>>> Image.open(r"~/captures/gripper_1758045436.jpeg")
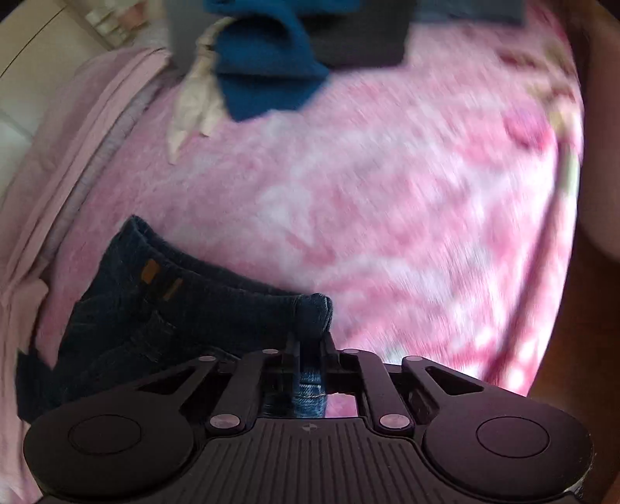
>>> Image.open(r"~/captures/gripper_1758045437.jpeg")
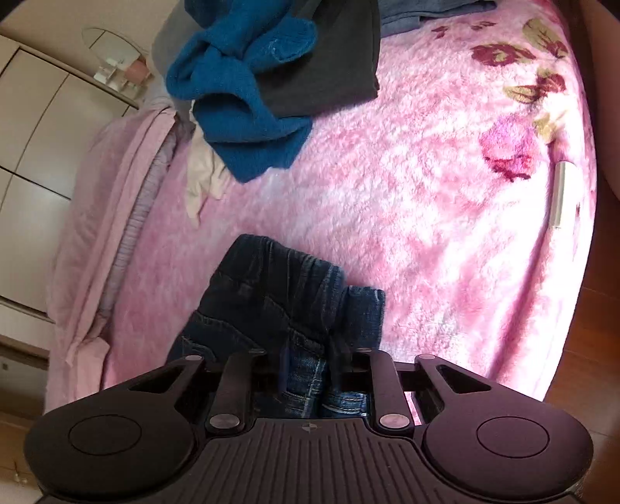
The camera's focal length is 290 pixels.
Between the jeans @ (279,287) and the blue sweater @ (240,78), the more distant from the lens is the blue sweater.
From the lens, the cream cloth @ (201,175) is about 45.6 centimetres away.
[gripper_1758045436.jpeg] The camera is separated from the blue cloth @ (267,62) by 24.2 centimetres.
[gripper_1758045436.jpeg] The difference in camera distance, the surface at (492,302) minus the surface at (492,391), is 8.0 centimetres.
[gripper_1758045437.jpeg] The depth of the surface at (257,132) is 27.9 centimetres.
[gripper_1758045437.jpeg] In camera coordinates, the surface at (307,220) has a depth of 27.5 centimetres.
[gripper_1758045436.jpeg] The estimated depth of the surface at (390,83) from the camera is 24.5 centimetres.
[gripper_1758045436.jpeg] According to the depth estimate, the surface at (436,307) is 15.6 centimetres from the camera.
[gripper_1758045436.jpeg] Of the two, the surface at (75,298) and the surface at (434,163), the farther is the surface at (75,298).
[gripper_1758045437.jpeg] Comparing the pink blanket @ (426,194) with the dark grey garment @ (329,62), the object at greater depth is the dark grey garment.
